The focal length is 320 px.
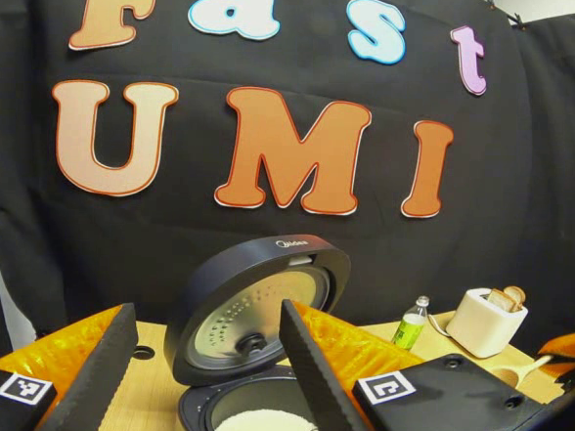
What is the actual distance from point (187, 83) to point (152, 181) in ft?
0.903

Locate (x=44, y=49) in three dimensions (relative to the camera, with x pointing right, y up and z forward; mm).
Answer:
(-608, 485, 512)

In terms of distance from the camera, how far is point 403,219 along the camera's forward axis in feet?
2.797

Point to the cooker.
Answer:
(252, 413)

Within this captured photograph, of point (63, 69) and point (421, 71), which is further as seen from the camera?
point (421, 71)

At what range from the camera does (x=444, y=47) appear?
30.05 inches

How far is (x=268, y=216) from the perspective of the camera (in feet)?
2.465

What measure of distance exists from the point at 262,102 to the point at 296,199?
273 millimetres

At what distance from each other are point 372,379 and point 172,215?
2.281ft

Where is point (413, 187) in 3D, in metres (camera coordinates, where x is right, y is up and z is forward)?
(0.360, 0.077, 0.835)

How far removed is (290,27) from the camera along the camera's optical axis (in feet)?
2.149

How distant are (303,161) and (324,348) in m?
0.644

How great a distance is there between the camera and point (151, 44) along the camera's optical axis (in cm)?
58.3

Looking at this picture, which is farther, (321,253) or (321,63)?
(321,63)

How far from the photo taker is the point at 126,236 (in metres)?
0.706

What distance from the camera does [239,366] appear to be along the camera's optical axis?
375 millimetres

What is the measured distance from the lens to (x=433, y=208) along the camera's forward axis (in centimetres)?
87.1

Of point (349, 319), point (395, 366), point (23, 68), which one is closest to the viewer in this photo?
point (395, 366)
